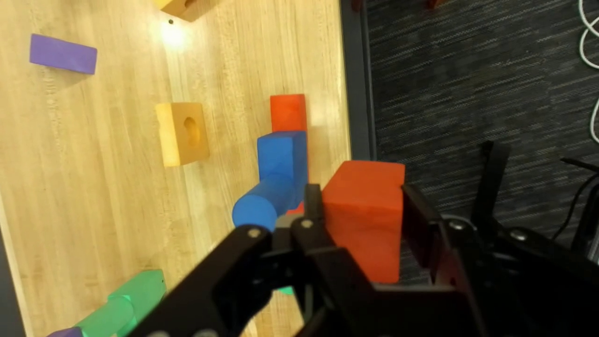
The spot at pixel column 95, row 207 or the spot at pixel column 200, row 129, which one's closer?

Between the spot at pixel column 200, row 129 and the spot at pixel column 95, row 207, the one more in the foreground is the spot at pixel column 200, row 129.

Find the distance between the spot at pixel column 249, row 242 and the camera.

The camera sees the spot at pixel column 249, row 242 at a depth of 11.0 centimetres.

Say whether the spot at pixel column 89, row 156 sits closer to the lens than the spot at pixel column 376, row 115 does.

Yes

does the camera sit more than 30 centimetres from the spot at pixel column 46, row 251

Yes

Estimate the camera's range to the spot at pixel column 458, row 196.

From where the picture was taken, the spot at pixel column 458, row 196 is about 138.0 centimetres away.

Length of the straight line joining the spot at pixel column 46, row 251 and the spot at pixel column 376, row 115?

The spot at pixel column 46, row 251 and the spot at pixel column 376, row 115 are 116.8 centimetres apart.

